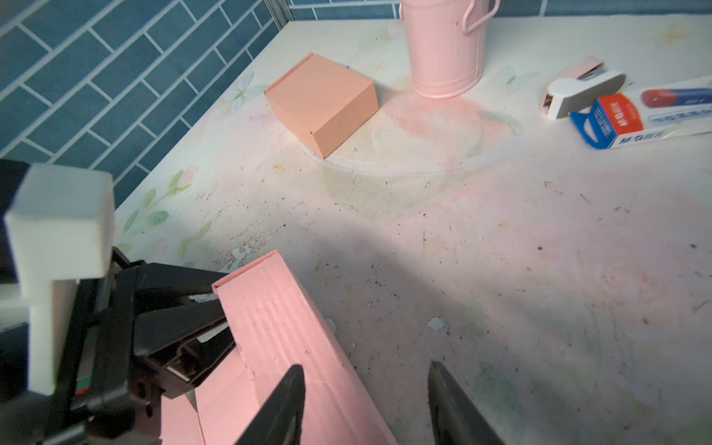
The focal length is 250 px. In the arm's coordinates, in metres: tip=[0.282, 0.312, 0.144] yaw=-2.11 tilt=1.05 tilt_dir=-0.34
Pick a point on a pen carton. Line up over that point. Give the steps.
Pen carton: pixel (649, 113)
Where the gripper would land: (412, 386)
Gap right in the picture ≈ 0.233 m
Gap up in the picture ≈ 0.192 m
Picture right, in the arm's axes = (cos(yaw), sin(yaw)) = (cos(-2.11), sin(-2.11)) = (-0.513, -0.858)
Picture up, in the arm's axes = (-sin(yaw), cos(yaw)) = (0.858, -0.513)
Move = gap right × picture right + gap up × picture up = 0.233 × (-0.513, -0.858) + 0.192 × (0.858, -0.513) = (0.045, -0.298) m
Target = tip + move = (0.282, 0.312) + (0.045, -0.298) = (0.327, 0.014) m
Length of the move = √(0.045² + (-0.298)²) = 0.301 m
Lined up before the move (within 0.02 m)? 0.301 ≥ 0.02, so no
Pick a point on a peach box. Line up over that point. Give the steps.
Peach box: pixel (322, 99)
Where the gripper would land: (412, 386)
Gap right in the picture ≈ -0.076 m
Gap up in the picture ≈ 0.311 m
Picture right, in the arm's axes = (cos(yaw), sin(yaw)) = (cos(-2.11), sin(-2.11)) = (-0.513, -0.858)
Picture up, in the arm's axes = (-sin(yaw), cos(yaw)) = (0.858, -0.513)
Move = gap right × picture right + gap up × picture up = -0.076 × (-0.513, -0.858) + 0.311 × (0.858, -0.513) = (0.306, -0.094) m
Target = tip + move = (0.282, 0.312) + (0.306, -0.094) = (0.588, 0.218) m
Length of the move = √(0.306² + (-0.094)²) = 0.320 m
Lined up before the move (within 0.02 m)? 0.320 ≥ 0.02, so no
